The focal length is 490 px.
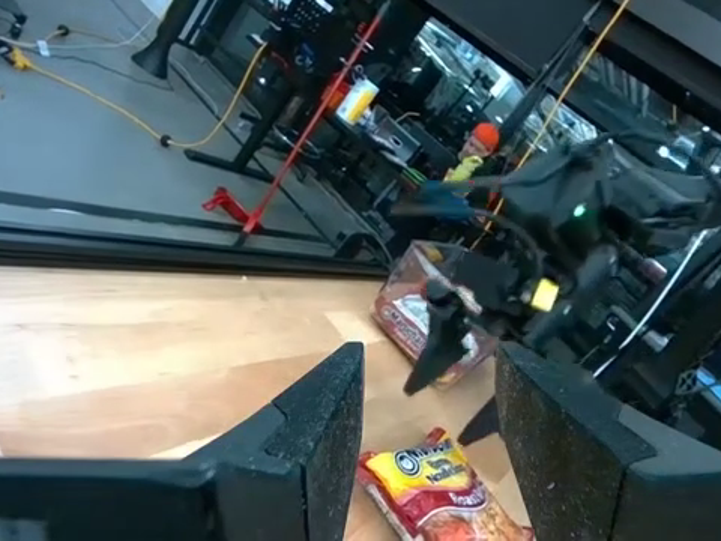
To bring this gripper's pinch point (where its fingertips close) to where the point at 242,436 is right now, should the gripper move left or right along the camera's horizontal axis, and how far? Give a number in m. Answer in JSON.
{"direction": "left", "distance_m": 0.031}

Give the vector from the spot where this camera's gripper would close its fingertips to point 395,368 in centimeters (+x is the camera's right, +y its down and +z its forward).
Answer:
(2.3, 8.6, 41.4)

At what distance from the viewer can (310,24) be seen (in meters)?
2.157

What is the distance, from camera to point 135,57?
3.241m

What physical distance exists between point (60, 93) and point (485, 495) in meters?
2.706

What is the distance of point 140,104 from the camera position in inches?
109.97

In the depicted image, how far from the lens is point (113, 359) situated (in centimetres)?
30.0

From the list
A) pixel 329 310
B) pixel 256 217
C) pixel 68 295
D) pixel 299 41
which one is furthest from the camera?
pixel 256 217

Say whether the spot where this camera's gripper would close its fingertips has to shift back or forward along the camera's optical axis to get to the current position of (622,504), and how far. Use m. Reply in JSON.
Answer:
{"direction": "back", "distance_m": 0.052}

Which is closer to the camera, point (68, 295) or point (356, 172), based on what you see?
point (68, 295)

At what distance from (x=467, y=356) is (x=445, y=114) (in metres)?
3.142

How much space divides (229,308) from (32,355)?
163mm

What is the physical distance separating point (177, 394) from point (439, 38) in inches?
137.83

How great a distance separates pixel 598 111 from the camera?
3251 mm

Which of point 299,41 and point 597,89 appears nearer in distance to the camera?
point 299,41

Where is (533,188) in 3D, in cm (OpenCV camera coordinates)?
(13.1, -6.2, 36.0)

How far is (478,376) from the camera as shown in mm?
661

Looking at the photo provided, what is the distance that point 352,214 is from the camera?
3.646 metres

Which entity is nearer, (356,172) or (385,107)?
(385,107)

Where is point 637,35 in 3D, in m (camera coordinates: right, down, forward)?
(1.807, -1.534, 3.075)

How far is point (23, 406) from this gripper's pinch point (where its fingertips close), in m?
0.230

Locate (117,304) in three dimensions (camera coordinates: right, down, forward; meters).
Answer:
(-0.166, 0.023, 0.340)

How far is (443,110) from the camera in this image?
3.398m

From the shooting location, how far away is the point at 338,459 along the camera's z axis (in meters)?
0.076

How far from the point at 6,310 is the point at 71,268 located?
64 millimetres

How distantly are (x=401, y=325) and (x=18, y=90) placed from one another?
92.53 inches

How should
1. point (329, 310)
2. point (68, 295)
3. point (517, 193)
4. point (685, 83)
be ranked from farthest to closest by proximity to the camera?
1. point (685, 83)
2. point (329, 310)
3. point (517, 193)
4. point (68, 295)
